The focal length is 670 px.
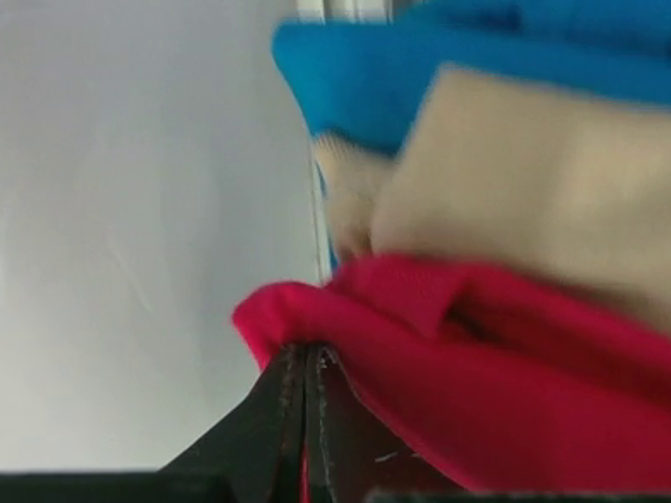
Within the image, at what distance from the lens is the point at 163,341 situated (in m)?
0.22

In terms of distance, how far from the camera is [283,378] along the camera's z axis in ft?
0.38

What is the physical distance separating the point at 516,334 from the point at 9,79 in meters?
0.11

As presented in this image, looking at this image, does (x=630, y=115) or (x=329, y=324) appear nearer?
(x=630, y=115)

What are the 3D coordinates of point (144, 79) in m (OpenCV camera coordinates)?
(-0.048, -0.043, 0.168)

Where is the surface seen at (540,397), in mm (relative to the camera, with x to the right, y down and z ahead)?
(31, 22, 101)

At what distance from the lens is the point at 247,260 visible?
9.36 inches

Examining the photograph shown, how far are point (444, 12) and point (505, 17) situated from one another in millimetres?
12

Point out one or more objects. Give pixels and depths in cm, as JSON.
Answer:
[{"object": "magenta shirt", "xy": [567, 392], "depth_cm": 10.0}]

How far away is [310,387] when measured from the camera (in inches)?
4.45

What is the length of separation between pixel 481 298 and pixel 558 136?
28 mm

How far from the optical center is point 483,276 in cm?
10.6

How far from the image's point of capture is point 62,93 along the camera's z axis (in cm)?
14.9

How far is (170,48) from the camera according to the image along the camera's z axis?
0.563 feet

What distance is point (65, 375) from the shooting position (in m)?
0.18

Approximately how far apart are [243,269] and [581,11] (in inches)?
6.09

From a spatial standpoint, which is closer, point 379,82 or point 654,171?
point 654,171

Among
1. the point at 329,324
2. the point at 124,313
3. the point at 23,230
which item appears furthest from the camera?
the point at 124,313
